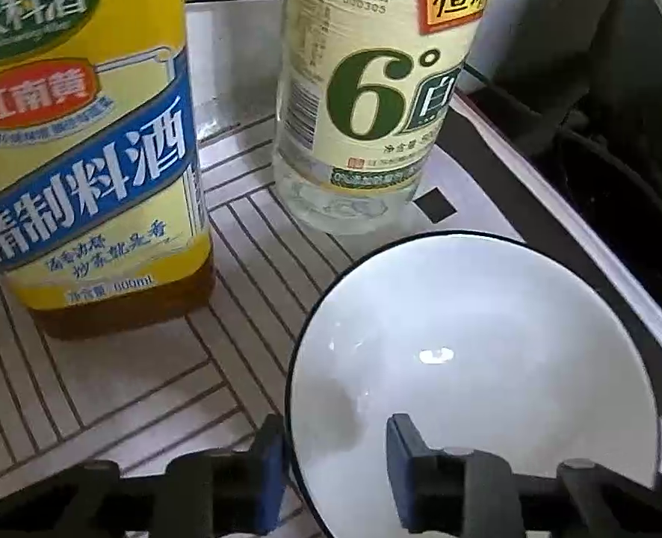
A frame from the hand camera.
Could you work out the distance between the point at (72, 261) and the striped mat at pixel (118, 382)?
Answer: 6.2 cm
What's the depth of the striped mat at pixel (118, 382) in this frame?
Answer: 19.5 cm
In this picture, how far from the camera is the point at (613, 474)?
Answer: 8.5 cm
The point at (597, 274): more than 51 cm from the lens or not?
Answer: no
